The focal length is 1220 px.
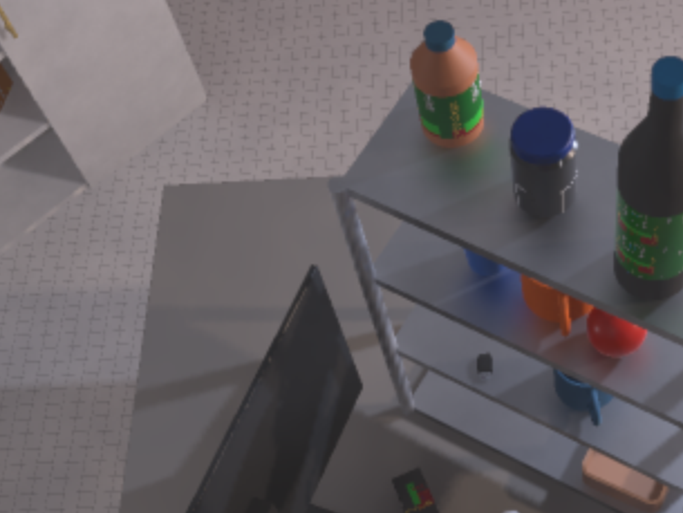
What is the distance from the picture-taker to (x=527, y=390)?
5.059 feet

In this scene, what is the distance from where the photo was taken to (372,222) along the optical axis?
1.960m

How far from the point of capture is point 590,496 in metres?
1.652

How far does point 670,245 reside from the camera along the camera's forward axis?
106.8cm

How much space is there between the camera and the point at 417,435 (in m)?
1.760

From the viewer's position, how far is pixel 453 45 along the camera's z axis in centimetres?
118.9

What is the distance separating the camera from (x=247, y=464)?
141.6cm
